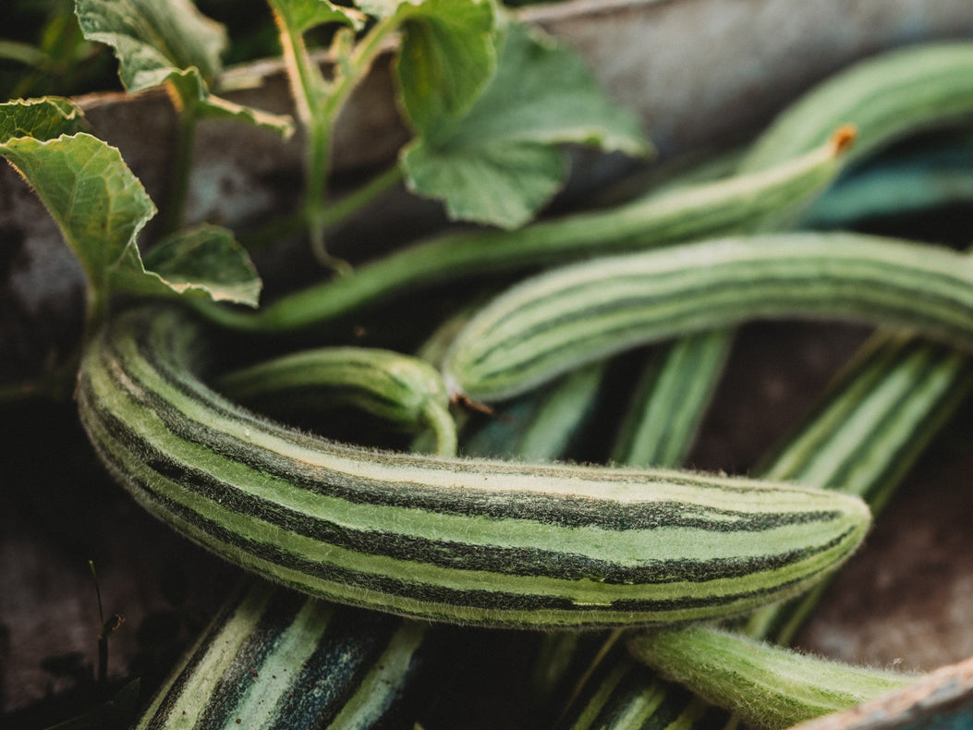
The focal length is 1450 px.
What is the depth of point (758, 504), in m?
0.452
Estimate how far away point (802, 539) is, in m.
0.450
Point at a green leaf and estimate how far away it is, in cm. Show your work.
Position in the image: (517, 135)
Edge pixels: (425, 194), (593, 81)
Span in the image = √((593 - 425)² + (194 - 81)²) = 202 px
True span ≈ 8.0 cm
Depth = focal length · true span / span in the image = 1450 · 8.0 / 202 = 57.4 cm
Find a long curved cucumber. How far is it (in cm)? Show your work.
Position in the image: (438, 510)
Edge pixels: (89, 432), (809, 582)
Span in the image = √((809 - 89)² + (582 - 432)²) = 735 px
True span ≈ 22.3 cm
Depth = focal length · true span / span in the image = 1450 · 22.3 / 735 = 44.0 cm
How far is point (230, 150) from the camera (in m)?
0.558
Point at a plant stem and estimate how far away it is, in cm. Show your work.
Position in the image: (179, 172)
Edge pixels: (170, 235), (189, 108)
Span in the image = √((189 - 170)² + (235 - 108)²) = 128 px
True span ≈ 4.7 cm
Depth = focal length · true span / span in the image = 1450 · 4.7 / 128 = 53.2 cm
